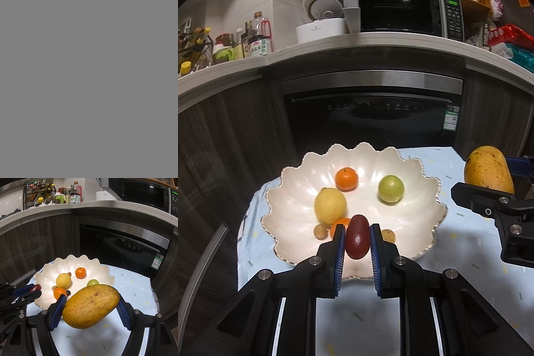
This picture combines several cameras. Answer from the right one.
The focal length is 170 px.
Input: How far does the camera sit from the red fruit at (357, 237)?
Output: I'd estimate 10.8 cm.
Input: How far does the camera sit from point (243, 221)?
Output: I'd estimate 29.3 cm.
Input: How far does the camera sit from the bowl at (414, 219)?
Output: I'd estimate 26.0 cm.
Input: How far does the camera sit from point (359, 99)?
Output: I'd estimate 47.8 cm.
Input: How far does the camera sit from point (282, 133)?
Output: I'd estimate 59.3 cm.
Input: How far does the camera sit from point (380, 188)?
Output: I'd estimate 28.8 cm.
